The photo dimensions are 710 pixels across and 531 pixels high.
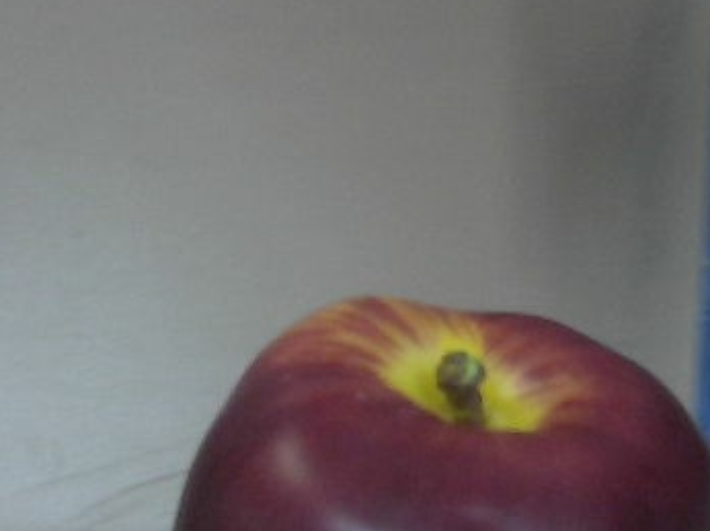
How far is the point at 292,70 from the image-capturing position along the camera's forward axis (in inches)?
11.36

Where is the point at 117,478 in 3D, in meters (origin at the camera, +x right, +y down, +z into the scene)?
(-0.077, 0.069, 0.310)

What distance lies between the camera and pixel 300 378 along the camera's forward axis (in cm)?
13.5

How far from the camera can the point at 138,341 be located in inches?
11.91

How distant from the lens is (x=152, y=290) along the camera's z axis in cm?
30.0

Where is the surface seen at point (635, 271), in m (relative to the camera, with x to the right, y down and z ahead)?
(0.088, 0.002, 0.299)

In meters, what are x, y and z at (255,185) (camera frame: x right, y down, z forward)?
(-0.031, -0.025, 0.295)

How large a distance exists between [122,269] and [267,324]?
0.159 ft

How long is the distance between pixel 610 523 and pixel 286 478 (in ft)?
0.134

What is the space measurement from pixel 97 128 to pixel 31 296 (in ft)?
0.187

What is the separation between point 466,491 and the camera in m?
0.117

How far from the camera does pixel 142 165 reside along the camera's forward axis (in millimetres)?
293

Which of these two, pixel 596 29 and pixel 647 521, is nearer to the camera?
pixel 647 521

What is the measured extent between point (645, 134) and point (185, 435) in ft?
0.567

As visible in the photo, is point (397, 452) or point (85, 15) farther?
point (85, 15)

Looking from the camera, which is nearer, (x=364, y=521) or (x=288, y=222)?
(x=364, y=521)

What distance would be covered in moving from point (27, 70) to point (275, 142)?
77mm

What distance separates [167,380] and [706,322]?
0.566ft

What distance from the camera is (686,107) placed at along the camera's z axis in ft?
0.953

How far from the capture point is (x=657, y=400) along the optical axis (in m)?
0.145

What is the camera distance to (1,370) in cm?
30.4
